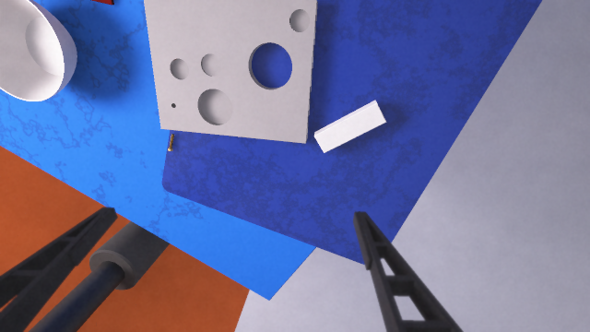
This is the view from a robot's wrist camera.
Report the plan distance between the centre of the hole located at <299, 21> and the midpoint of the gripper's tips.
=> 7 centimeters
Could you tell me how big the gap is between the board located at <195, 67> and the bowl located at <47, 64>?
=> 9 centimeters
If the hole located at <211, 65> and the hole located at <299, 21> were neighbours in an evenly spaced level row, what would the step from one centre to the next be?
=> 12 centimeters
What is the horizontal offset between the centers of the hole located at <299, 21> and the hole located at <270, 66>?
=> 6 centimeters
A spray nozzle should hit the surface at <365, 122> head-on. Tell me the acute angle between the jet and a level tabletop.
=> 90 deg
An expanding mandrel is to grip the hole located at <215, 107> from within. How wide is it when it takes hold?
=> 5 centimeters
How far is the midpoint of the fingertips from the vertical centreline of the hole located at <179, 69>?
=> 16 centimeters
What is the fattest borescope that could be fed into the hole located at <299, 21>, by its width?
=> 2 centimeters
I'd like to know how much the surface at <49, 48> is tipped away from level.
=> 0 deg
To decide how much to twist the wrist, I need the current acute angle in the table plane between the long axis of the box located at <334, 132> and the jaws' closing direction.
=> 32 deg
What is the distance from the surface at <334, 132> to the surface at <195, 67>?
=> 18 centimeters
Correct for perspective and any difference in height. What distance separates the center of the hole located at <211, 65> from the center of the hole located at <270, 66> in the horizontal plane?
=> 7 centimeters
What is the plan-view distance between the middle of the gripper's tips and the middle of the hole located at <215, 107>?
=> 12 centimeters
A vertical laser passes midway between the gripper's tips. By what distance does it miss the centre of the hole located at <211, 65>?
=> 12 centimeters
